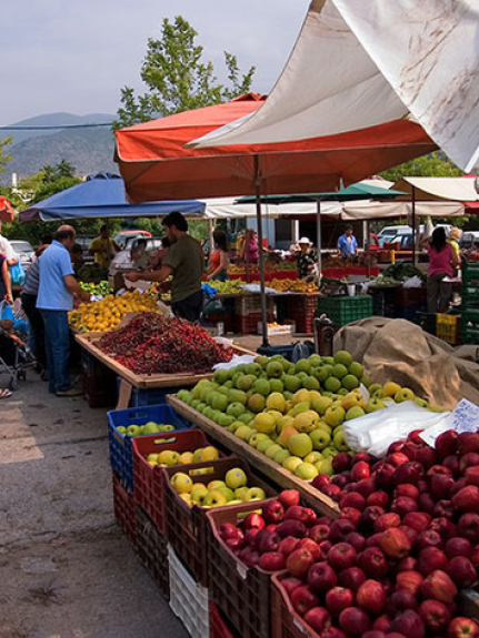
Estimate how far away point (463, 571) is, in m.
2.57
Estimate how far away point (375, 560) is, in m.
2.70
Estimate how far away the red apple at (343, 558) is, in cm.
276.2
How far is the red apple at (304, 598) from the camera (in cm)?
266.8
